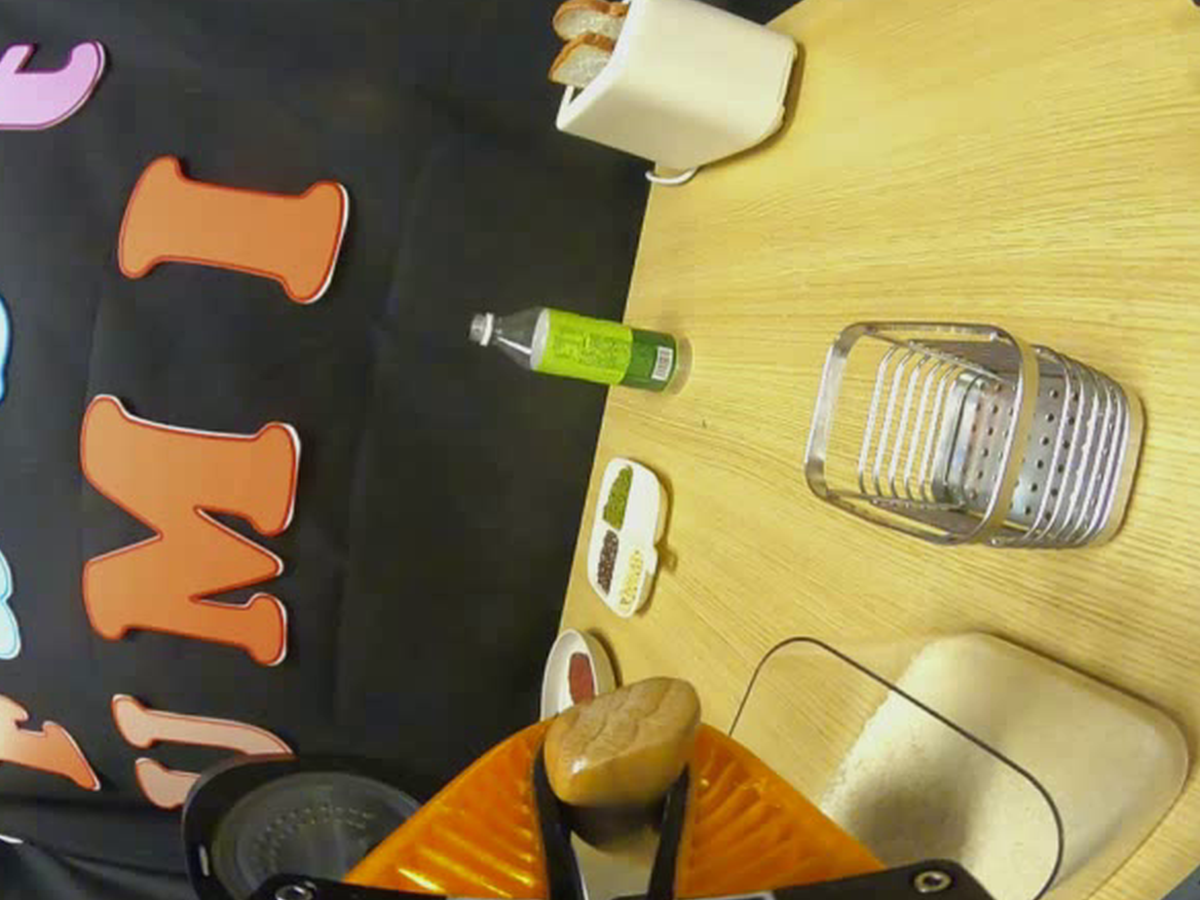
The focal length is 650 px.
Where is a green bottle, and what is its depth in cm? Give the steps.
Location: (564, 344)
Opposite edges: (472, 328), (677, 363)
Size in pixels = sqrt((677 - 472)**2 + (363 - 328)**2) = 208 px
Real size ~ 19.2 cm
Distance = focal length * real size / size in pixels = 650 * 19.2 / 208 = 60.0 cm
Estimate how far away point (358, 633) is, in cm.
83.2
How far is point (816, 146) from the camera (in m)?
0.44
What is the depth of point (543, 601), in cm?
91.2
